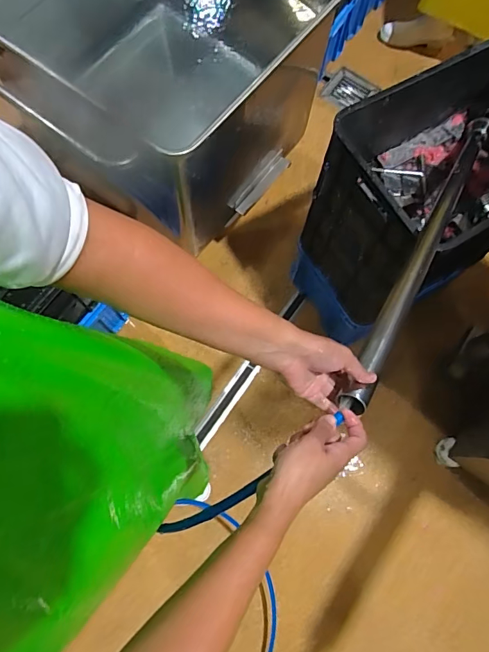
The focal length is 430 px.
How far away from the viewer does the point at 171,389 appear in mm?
650

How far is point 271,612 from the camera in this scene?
1.212m

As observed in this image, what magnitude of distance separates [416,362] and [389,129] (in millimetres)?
726

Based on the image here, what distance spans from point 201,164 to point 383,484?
1.085m

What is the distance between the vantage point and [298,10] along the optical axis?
1.154m

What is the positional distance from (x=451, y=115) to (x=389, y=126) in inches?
7.54

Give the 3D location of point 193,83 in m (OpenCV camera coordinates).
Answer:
(-0.152, -0.722, 1.285)

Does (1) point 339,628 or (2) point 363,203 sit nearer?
(2) point 363,203

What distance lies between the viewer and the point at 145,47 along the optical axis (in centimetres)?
125.5

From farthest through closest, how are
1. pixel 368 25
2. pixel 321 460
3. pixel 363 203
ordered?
pixel 368 25 → pixel 363 203 → pixel 321 460

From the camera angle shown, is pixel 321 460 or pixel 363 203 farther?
pixel 363 203

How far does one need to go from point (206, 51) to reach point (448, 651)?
72.25 inches

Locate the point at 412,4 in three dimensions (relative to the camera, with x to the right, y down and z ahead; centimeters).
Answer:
(64.4, -122.8, 164.1)

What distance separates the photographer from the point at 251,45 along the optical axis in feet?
3.969

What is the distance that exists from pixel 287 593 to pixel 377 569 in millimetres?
281

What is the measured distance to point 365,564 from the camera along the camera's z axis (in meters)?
1.264

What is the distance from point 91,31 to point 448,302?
1894 mm

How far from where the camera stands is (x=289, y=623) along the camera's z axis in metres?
1.199

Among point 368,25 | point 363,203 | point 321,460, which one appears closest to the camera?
point 321,460

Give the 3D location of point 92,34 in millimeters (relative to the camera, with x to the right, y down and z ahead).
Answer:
(-448, -861, 1277)

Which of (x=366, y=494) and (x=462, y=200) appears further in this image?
(x=366, y=494)

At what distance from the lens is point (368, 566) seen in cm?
126.3

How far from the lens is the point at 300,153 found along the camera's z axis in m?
1.628
